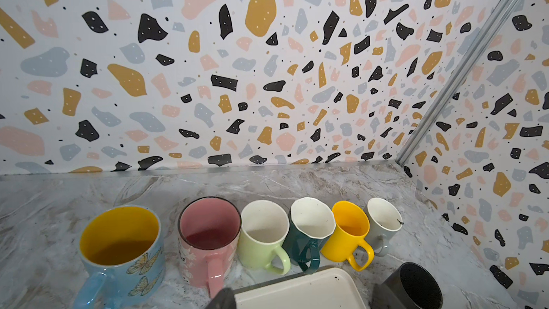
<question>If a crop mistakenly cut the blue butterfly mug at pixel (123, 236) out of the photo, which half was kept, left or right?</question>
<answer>right</answer>
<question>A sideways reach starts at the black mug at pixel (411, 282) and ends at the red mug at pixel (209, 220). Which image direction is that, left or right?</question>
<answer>left</answer>
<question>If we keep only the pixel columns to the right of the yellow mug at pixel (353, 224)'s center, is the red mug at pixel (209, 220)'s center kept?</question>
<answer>no</answer>
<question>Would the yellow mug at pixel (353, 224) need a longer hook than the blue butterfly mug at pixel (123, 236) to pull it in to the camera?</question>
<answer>yes</answer>
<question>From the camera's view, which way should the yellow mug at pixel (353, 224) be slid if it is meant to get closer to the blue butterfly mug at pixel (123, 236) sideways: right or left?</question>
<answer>left</answer>
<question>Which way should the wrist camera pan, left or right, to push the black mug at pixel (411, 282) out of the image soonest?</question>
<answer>left</answer>
